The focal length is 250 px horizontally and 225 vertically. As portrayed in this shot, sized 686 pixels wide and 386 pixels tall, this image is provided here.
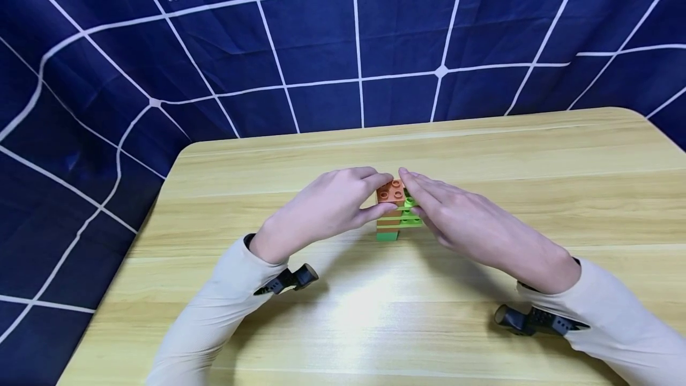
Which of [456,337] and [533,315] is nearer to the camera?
[533,315]

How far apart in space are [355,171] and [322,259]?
208 mm

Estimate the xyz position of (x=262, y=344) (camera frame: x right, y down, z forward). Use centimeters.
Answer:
(-10.1, 23.7, 35.0)

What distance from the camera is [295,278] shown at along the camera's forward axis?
0.291m

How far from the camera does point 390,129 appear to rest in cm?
57.0

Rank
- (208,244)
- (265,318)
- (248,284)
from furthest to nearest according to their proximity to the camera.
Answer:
(208,244), (265,318), (248,284)

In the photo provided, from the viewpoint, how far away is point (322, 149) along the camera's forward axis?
22.07 inches

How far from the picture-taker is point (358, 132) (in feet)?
1.901

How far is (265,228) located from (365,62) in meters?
0.406

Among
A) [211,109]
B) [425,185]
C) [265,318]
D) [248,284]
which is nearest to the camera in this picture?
[248,284]

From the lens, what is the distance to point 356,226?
0.262 m

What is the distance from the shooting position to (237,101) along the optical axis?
54.7 cm

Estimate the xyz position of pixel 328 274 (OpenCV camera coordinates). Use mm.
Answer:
(-10, 142, 389)

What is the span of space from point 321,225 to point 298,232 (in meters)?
0.023

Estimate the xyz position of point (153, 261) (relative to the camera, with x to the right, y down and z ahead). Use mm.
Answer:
(-319, 135, 438)

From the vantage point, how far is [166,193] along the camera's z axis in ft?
1.763

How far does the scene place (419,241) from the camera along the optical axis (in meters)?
0.400

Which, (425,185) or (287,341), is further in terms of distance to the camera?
(287,341)

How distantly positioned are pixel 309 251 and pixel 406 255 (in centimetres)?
15.5

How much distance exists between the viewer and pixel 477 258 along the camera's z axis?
0.244 metres

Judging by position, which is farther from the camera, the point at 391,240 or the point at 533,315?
the point at 391,240

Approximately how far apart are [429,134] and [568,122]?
27.5 cm

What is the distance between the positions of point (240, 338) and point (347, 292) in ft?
0.547
